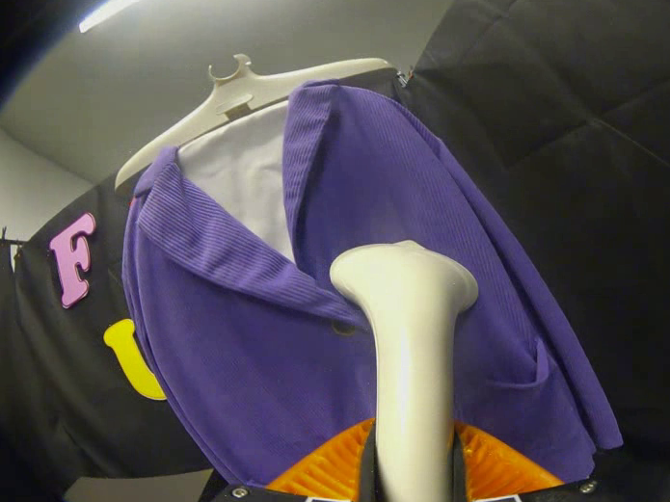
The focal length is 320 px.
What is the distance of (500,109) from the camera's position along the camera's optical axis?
66.8 centimetres

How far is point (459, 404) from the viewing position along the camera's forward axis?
19.7 centimetres

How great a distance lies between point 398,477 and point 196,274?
21.7cm

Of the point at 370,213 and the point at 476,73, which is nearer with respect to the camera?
the point at 370,213

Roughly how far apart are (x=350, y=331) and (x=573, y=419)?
231 millimetres

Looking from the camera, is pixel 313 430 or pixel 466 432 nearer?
pixel 466 432

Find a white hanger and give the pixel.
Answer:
(237, 98)

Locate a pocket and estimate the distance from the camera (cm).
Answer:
(526, 373), 19.8 cm

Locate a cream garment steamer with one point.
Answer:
[409, 349]

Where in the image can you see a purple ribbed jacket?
[401,213]

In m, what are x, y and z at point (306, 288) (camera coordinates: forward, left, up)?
(0.226, 0.021, -0.030)

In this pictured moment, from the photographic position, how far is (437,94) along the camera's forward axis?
3.075ft

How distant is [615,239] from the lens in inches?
17.42

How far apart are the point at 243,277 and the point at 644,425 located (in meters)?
0.885

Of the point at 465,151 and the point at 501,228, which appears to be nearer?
the point at 501,228

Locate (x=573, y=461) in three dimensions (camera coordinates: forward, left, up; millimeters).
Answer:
(169, -214, -231)

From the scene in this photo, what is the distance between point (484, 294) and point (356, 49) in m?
2.433

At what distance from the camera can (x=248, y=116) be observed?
1.014 feet

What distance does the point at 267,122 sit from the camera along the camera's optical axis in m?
0.302

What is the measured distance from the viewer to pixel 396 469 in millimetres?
87

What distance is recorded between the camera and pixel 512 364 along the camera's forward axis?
0.203 m
